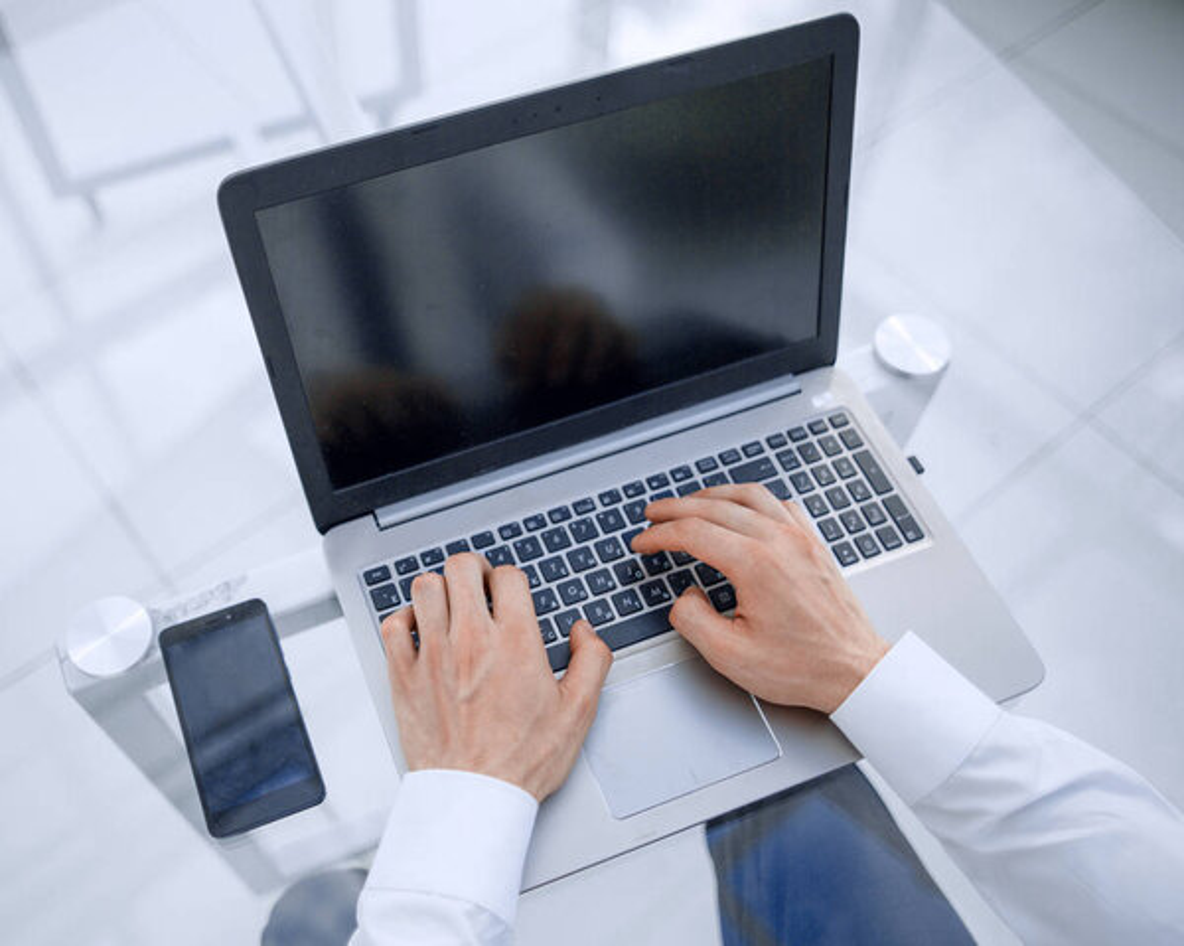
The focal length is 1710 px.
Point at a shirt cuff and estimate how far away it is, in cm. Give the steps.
Pixel: (914, 717)
Edge pixels: (896, 642), (934, 788)
Size in pixels = sqrt((934 - 896)^2 + (788 - 642)^2) = 151 px
True size: about 8.7 cm
Depth = focal length * true size / size in pixels = 1710 * 8.7 / 151 = 98.5 cm
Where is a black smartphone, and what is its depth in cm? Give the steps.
Pixel: (239, 719)
Edge pixels: (214, 613), (267, 822)
Size in pixels = sqrt((267 - 214)^2 + (822 - 613)^2) = 216 px
True size: about 13.6 cm
Depth = focal length * true size / size in pixels = 1710 * 13.6 / 216 = 107.7 cm
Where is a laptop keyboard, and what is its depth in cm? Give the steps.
Pixel: (650, 585)
Edge pixels: (373, 613), (890, 482)
Size in pixels = sqrt((890 - 373)^2 + (613 - 482)^2) = 533 px
True size: about 33.5 cm
Depth = focal length * true size / size in pixels = 1710 * 33.5 / 533 = 107.5 cm
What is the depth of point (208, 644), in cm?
109.2
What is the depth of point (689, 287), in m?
1.060
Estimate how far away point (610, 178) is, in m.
0.994
